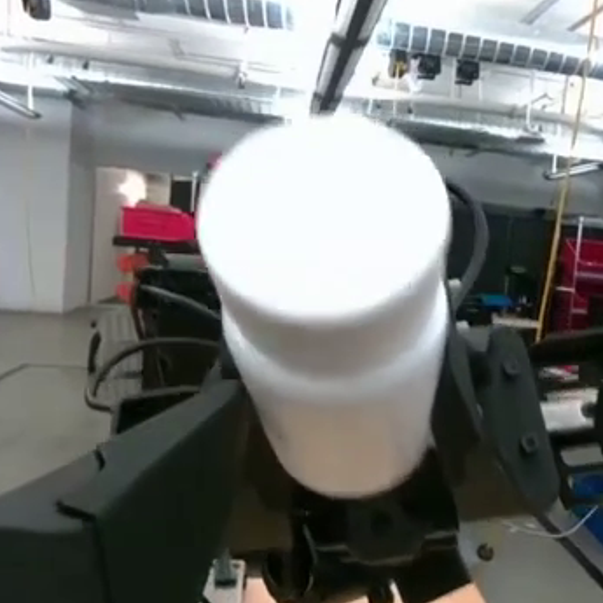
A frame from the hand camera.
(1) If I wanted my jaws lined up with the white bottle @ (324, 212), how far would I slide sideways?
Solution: left: 1.6 centimetres
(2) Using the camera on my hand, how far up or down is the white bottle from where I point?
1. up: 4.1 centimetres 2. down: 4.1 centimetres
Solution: 1
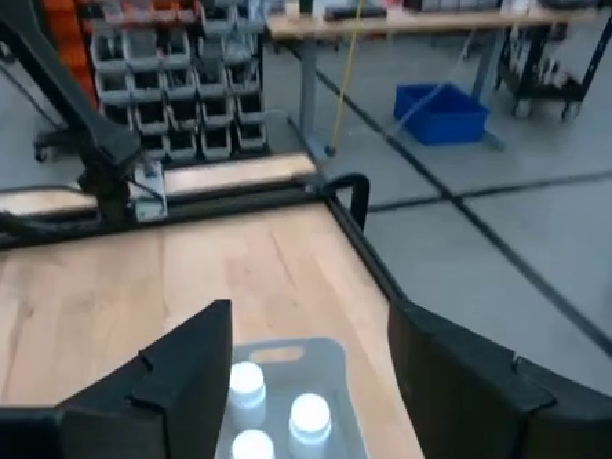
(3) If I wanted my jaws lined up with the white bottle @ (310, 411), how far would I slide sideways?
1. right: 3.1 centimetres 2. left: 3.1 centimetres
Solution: 1
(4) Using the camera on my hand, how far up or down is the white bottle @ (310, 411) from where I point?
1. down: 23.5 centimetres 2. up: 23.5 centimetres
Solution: 1
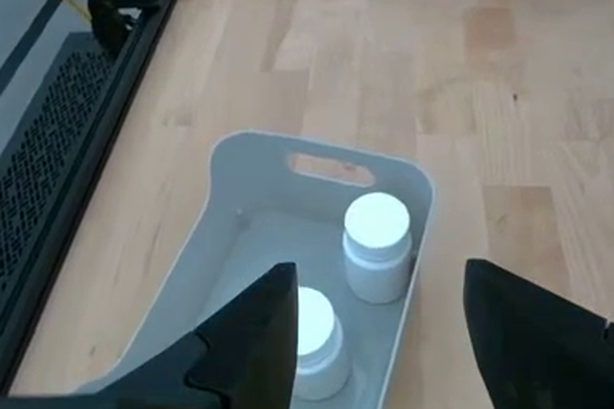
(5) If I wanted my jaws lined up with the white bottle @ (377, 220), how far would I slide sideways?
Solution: right: 1.5 centimetres
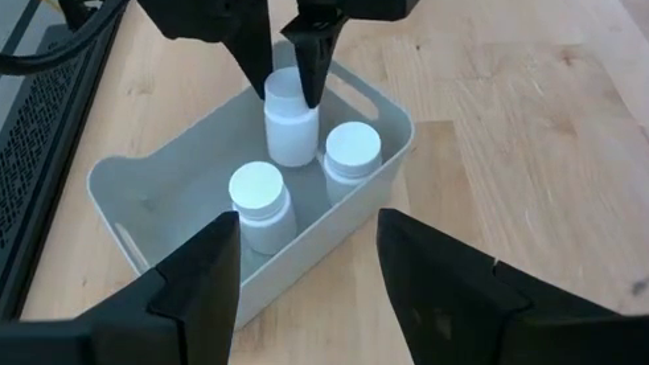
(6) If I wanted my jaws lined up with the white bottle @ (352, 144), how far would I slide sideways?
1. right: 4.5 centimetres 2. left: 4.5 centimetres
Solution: 1
